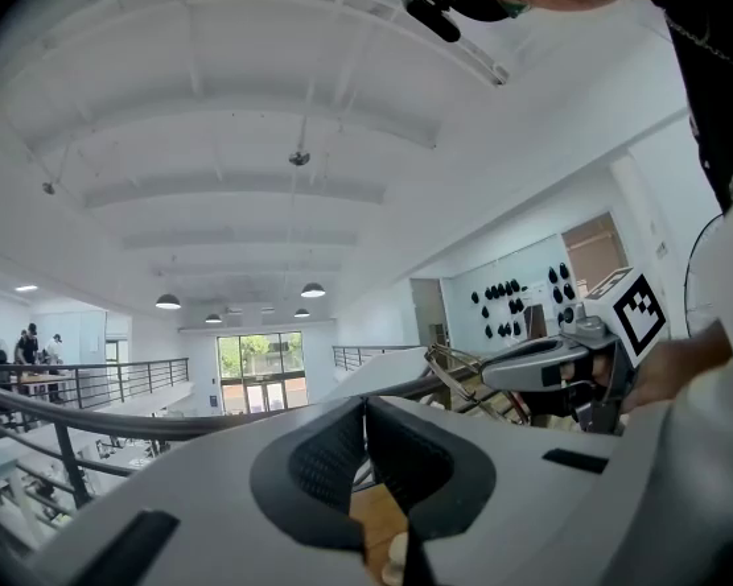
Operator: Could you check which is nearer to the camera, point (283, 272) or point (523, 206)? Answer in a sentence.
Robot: Measured from the camera, the closer of point (283, 272) and point (523, 206) is point (523, 206).
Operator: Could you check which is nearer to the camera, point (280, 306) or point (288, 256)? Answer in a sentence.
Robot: Measured from the camera, the closer of point (280, 306) and point (288, 256) is point (288, 256).
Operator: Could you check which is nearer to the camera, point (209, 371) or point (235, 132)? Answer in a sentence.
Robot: Measured from the camera, the closer of point (209, 371) and point (235, 132) is point (235, 132).
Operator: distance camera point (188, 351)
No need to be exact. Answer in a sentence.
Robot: The scene depth at point (188, 351) is 5.2 meters.
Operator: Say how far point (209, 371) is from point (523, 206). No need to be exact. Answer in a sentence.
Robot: The Euclidean distance from point (209, 371) to point (523, 206) measures 8.5 meters.
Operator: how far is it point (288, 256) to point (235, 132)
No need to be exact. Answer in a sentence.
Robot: The real-world distance between point (288, 256) and point (235, 132) is approximately 3.3 meters.
